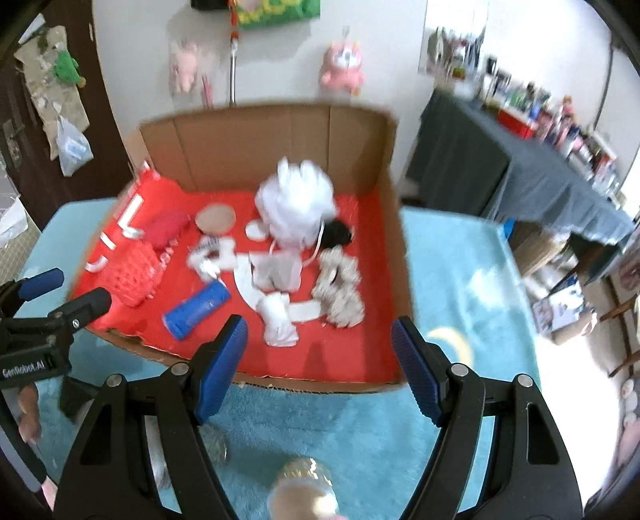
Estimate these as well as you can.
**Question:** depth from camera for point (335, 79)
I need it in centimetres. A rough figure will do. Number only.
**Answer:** 84

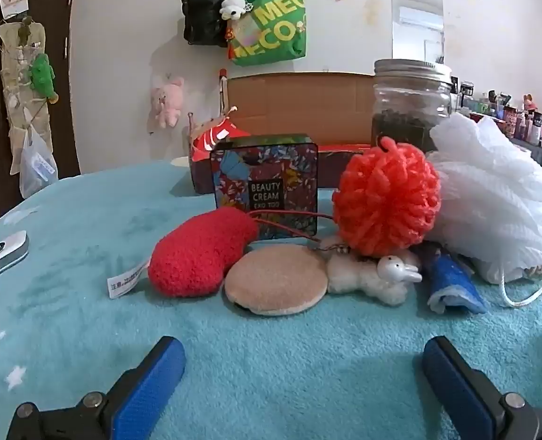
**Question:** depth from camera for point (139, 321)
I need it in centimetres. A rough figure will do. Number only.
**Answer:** 13

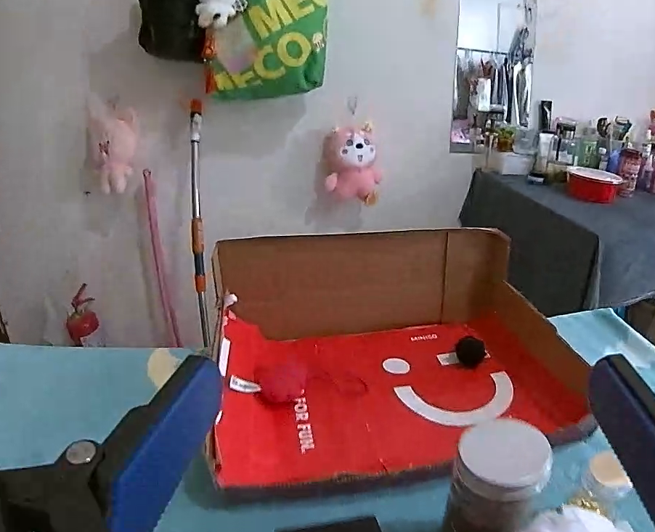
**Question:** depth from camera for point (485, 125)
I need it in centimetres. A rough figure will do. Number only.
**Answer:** 139

